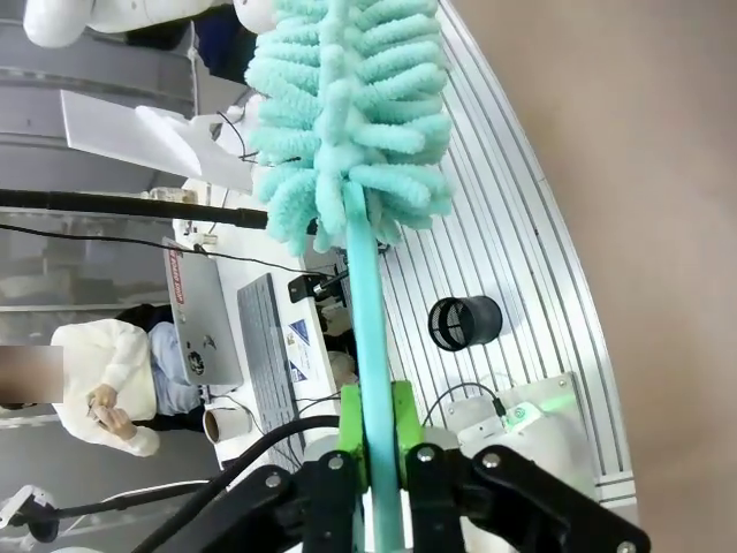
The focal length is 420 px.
> Are the camera and the point at 677,484 less than 750 millimetres apart?
(A) No
(B) Yes
B
> Checking: how far is the point at 261,333 from my camera right now?
(A) 945 millimetres
(B) 505 millimetres
(C) 1765 millimetres
A
> Camera-to-point at 455,396 range?
(A) 687 millimetres
(B) 322 millimetres
A
> does the camera sit more than 700 millimetres from the point at 295,307
(A) Yes
(B) No
A
> Can you tell how far the point at 472,226 is from the camera?
(A) 1048 millimetres
(B) 663 millimetres
(C) 1657 millimetres
B
> Compute the depth of the point at 455,301 in camera coordinates.
(A) 958 millimetres
(B) 622 millimetres
B
> Give the depth of the point at 374,343 relative to the camera.
(A) 244 millimetres
(B) 127 millimetres
(C) 35 millimetres
(D) 67 millimetres
B
